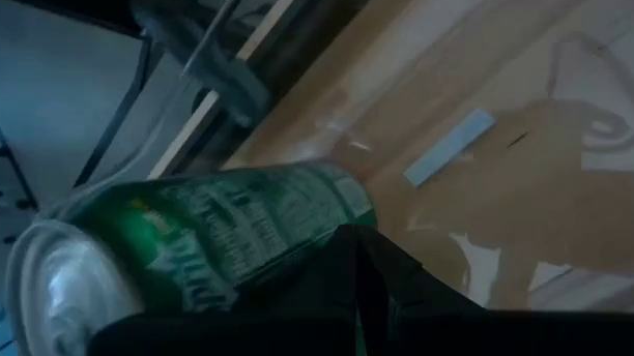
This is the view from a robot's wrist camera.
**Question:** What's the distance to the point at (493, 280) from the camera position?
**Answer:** About 5.6in.

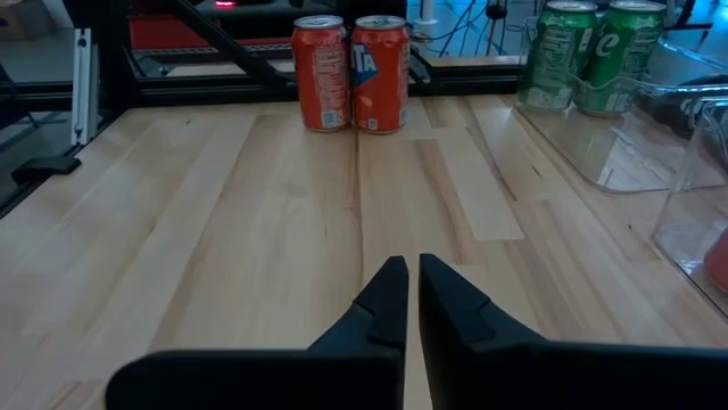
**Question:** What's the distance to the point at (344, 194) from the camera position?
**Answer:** About 14.2in.

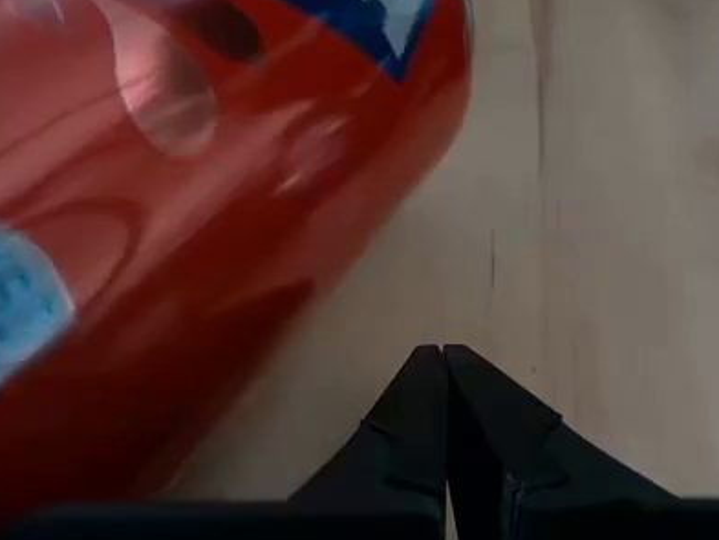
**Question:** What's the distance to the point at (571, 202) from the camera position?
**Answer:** About 6.8in.

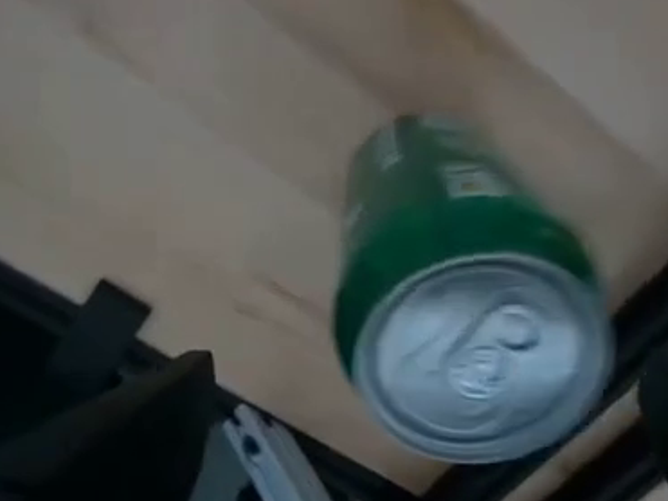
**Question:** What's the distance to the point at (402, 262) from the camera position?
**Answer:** About 4.7in.

